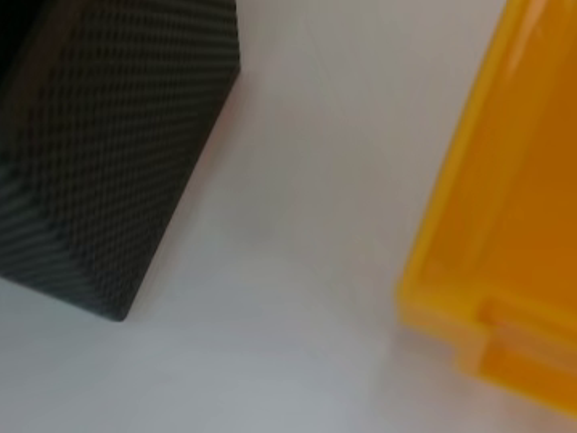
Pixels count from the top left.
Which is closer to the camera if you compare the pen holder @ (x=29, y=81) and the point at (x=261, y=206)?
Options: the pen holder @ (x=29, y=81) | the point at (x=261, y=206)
the pen holder @ (x=29, y=81)
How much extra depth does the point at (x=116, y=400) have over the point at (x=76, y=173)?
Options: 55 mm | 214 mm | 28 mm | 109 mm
55 mm
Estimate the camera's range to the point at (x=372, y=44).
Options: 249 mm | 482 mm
249 mm
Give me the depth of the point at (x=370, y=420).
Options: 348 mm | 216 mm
216 mm
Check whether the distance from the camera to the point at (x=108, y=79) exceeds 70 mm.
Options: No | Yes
Yes
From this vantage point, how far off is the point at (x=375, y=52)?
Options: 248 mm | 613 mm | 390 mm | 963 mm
248 mm
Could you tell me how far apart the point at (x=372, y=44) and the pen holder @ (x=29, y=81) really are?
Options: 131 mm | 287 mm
131 mm
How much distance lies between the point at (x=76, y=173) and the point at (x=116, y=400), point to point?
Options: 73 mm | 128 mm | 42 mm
73 mm
